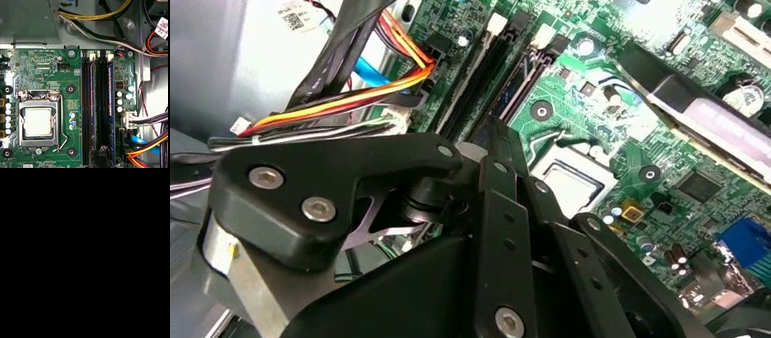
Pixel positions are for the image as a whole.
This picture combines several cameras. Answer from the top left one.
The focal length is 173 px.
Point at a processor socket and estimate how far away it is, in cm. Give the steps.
Pixel: (38, 122)
Edge pixels: (37, 108), (37, 136)
Size in the image = 136 - 108 = 28 px
Actual size: about 3.3 cm
Distance = focal length * actual size / size in the image = 173 * 3.3 / 28 = 20.4 cm
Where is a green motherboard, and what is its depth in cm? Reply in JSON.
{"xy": [42, 70], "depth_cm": 20.9}
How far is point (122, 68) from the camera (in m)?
0.215
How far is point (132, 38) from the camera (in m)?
0.228
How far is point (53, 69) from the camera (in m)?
0.210
